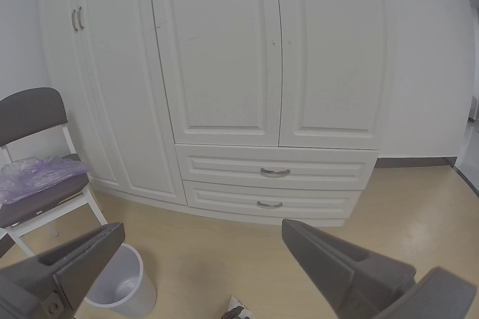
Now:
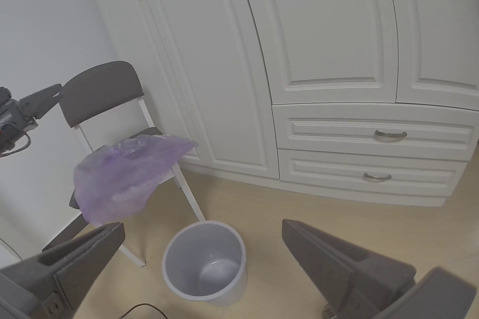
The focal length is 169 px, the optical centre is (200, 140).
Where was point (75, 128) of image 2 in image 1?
[2, 148]
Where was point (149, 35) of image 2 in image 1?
[79, 66]
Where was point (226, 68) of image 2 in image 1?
[138, 108]
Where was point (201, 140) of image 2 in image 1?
[119, 167]
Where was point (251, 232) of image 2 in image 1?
[162, 252]
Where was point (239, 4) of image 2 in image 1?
[152, 56]
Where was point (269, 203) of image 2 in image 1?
[179, 226]
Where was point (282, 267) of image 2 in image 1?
[188, 282]
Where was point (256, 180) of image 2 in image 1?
[168, 205]
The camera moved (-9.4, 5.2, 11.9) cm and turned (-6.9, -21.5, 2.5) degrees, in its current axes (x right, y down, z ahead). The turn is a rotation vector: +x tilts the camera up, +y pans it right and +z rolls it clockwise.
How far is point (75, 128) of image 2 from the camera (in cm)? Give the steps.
In image 1: (2, 148)
Lens distortion: too large to triangulate
Estimated depth: about 68.0 cm
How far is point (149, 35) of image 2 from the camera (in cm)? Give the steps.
In image 1: (79, 66)
Lens distortion: too large to triangulate
Estimated depth: about 67.0 cm
